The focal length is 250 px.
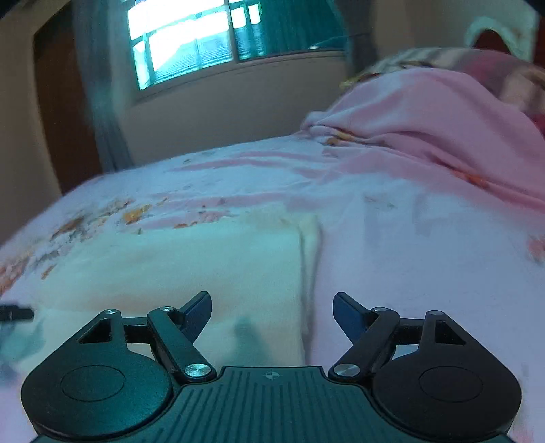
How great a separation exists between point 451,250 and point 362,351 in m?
0.20

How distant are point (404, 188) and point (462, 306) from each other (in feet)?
0.71

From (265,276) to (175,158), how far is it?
87.9cm

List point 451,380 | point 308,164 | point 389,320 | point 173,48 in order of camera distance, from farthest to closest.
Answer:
point 173,48, point 308,164, point 389,320, point 451,380

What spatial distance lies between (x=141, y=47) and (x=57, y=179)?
61.97 inches

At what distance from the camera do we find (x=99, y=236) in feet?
1.25

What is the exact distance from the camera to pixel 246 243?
27.1 cm

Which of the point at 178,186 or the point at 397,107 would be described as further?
the point at 178,186

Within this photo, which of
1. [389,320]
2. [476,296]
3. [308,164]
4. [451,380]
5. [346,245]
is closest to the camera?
[451,380]

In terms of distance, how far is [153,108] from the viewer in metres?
1.52

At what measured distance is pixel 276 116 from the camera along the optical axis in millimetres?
1484

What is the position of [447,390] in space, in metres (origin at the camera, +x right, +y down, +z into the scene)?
(0.042, 0.037, 0.041)

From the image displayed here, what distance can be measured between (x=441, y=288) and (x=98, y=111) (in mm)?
2105

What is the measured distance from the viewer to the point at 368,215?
27.9cm

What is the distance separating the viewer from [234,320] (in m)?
0.18

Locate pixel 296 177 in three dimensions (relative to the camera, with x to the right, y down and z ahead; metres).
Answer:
(0.043, -0.103, 0.439)

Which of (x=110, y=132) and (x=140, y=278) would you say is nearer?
(x=140, y=278)

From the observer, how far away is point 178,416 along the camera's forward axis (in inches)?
1.55

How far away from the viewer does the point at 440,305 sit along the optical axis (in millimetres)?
156

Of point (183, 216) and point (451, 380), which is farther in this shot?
point (183, 216)

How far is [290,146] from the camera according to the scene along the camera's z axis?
0.69 metres

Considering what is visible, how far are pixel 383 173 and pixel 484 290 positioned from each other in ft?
0.88

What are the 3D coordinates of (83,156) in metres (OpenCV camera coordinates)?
(-1.673, -0.703, 1.708)
